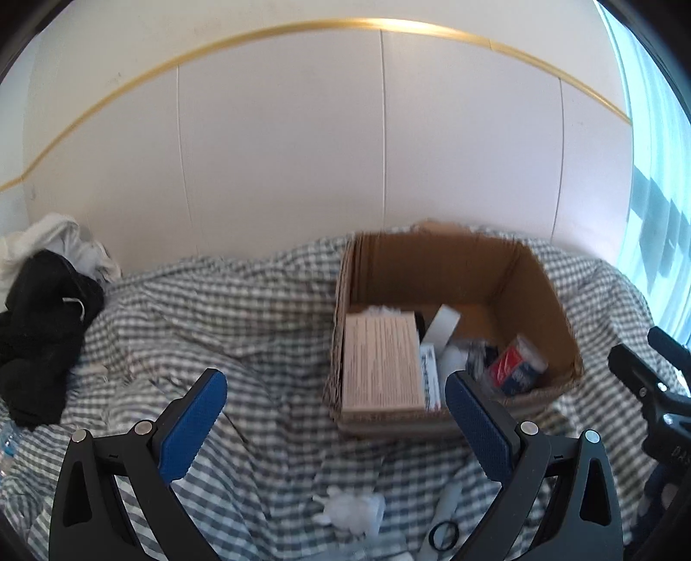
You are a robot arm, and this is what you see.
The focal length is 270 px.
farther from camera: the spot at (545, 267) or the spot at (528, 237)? the spot at (528, 237)
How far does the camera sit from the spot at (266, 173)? ~43.2 cm
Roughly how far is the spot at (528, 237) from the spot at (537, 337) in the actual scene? ~28.6 cm
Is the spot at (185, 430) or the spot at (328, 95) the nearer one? the spot at (185, 430)
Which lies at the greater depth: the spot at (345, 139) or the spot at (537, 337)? the spot at (345, 139)
